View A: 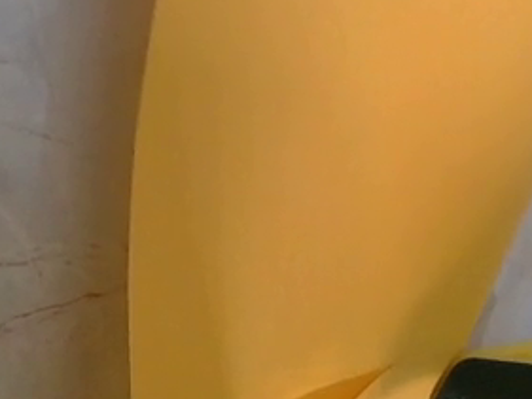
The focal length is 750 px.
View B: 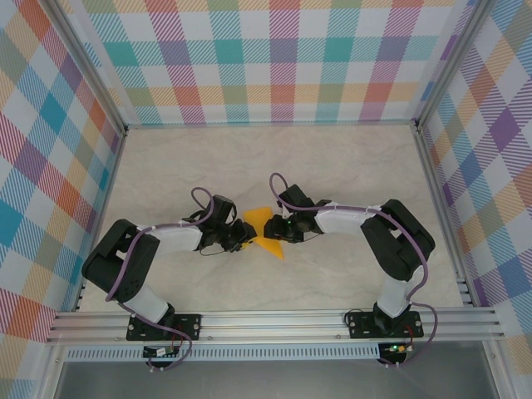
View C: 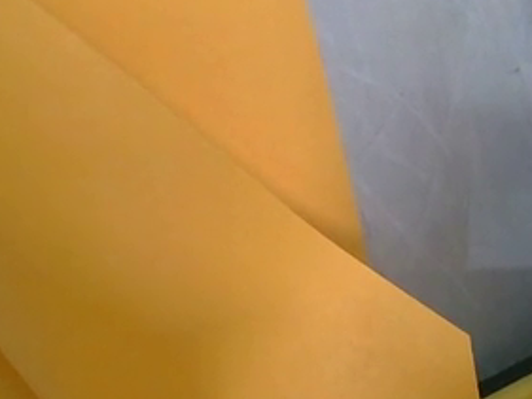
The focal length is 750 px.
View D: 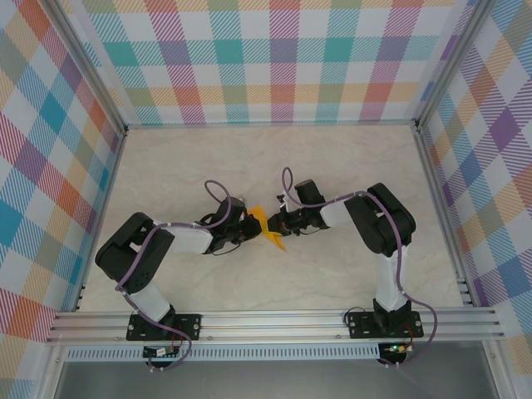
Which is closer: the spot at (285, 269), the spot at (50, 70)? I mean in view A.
The closer one is the spot at (50, 70).
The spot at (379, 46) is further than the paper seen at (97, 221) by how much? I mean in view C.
Looks like 1.8 inches.
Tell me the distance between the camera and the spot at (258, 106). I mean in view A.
3.4 inches or so.
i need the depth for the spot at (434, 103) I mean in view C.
That's 5.2 inches.
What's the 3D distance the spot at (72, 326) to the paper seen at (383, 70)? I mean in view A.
Approximately 2.1 inches.
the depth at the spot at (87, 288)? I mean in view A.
I'd estimate 3.1 inches.
